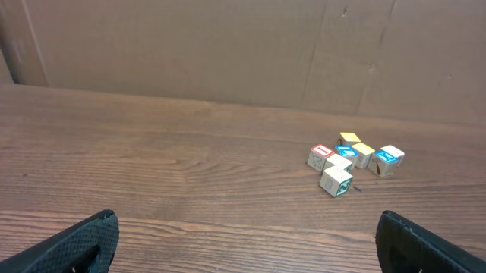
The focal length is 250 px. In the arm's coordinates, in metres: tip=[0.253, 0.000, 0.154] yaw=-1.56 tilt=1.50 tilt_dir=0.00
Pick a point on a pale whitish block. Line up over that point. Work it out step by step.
Pale whitish block: pixel (336, 179)
Spot straight below the gripper: below the image
Gap right in the image: about 0.148 m
Gap up in the image: about 0.206 m
Image right, in the arm's axes = (cos(yaw), sin(yaw)) = (cos(-1.56), sin(-1.56)) = (0.011, -1.000)
Image up, in the arm's axes = (-sin(yaw), cos(yaw)) = (1.000, 0.011)
Move = gap right * image right + gap up * image up = 0.148 * (0.011, -1.000) + 0.206 * (1.000, 0.011) = (0.208, -0.146) m
New position = tip + move = (0.253, 0.000) + (0.208, -0.146) = (0.461, -0.146) m
Length of the move = sqrt(0.208^2 + (-0.146)^2) = 0.254 m
Lined up before moving (within 0.02 m)? 0.254 >= 0.02, so no
